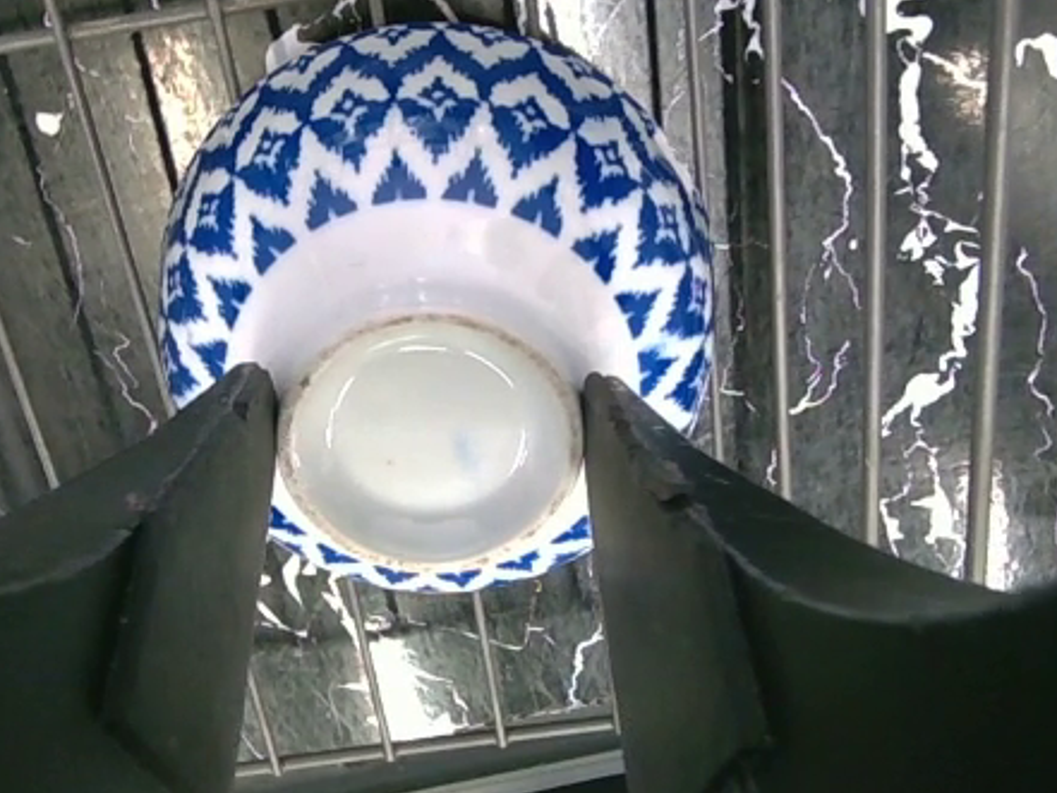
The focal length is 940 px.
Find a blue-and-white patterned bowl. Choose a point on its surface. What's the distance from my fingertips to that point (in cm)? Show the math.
Where the fingertips would meet: pixel (437, 396), depth ≈ 14.9 cm
Blue-and-white patterned bowl: pixel (437, 224), depth ≈ 14.4 cm
Forward = object depth - fingertip depth = 14.4 - 14.9 = -0.5 cm
Right of the fingertips ≈ 0.0 cm
Down from the fingertips ≈ -2.7 cm
Distance = √(forward² + right² + down²) = √((-0.5)² + 0.0² + (-2.7)²) = 2.7 cm
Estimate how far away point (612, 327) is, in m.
0.151
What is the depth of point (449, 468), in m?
0.139
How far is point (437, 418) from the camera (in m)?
0.137
